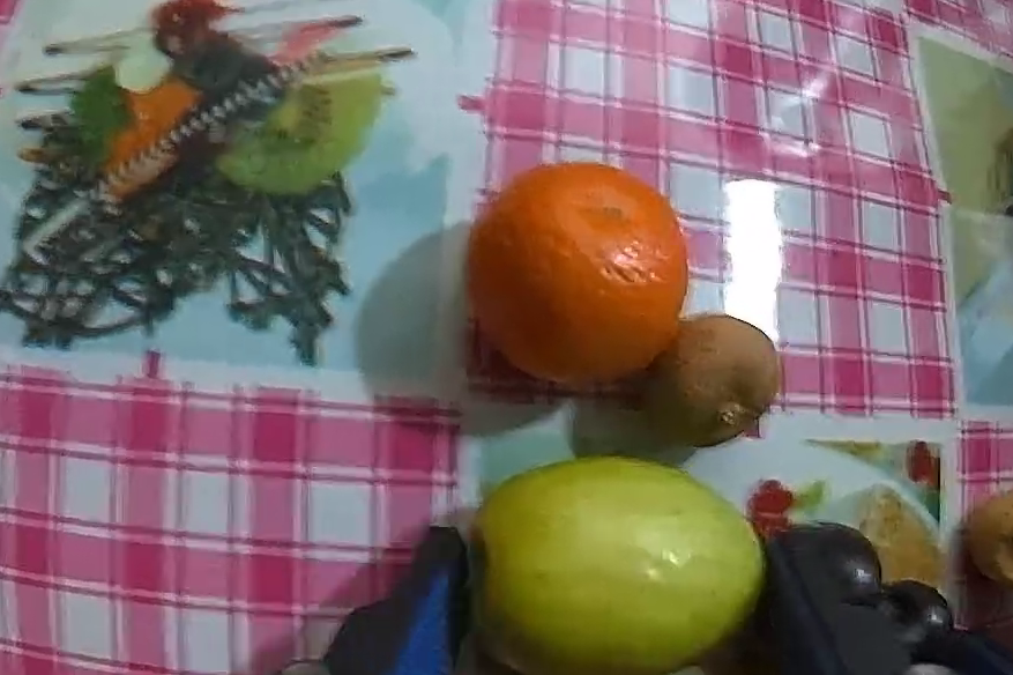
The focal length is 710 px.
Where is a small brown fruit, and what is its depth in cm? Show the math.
Position in the image: (714, 379)
Edge pixels: (673, 439), (753, 325)
Span in pixels = √((753 - 673)² + (439 - 325)²) = 139 px
Actual span ≈ 2.5 cm
Distance from the camera = focal length × actual span / span in pixels = 710 × 2.5 / 139 = 12.8 cm
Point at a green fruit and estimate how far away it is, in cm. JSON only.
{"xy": [618, 566], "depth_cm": 10.0}
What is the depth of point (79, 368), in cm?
10.9
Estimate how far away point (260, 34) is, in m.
0.130
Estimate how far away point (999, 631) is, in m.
0.162
